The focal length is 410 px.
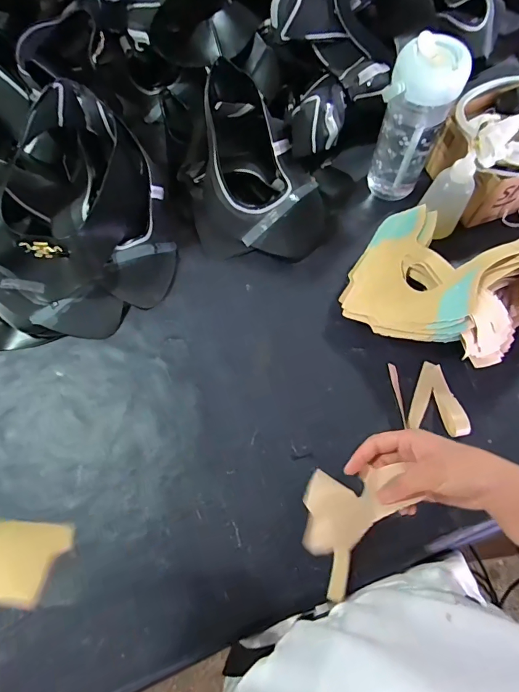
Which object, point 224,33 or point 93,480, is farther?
point 224,33

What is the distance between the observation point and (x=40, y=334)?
0.586m

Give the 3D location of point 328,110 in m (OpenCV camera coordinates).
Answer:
(0.103, -0.349, 0.603)

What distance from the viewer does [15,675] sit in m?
0.448

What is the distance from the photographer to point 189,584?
1.566 feet

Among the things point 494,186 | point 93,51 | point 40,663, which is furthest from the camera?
point 93,51

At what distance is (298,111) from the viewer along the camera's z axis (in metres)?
0.607

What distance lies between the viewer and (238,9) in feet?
2.250

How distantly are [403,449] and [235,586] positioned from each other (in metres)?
0.259

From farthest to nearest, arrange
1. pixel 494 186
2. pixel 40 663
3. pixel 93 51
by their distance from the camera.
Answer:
1. pixel 93 51
2. pixel 494 186
3. pixel 40 663

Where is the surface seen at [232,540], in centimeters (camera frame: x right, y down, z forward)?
(-3.3, 23.5, 49.0)

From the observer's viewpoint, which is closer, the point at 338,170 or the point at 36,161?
the point at 36,161

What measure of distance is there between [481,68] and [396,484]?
808mm

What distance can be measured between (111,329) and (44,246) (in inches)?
5.43

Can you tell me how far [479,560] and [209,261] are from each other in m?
0.626

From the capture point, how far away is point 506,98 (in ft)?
1.945

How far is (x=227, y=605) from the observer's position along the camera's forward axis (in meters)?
0.466

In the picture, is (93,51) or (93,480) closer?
(93,480)

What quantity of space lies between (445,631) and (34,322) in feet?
1.938

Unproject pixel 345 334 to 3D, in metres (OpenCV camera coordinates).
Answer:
(0.123, -0.016, 0.582)

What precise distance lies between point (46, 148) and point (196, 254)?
26.8 cm

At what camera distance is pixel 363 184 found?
695 millimetres

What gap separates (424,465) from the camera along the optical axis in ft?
1.219
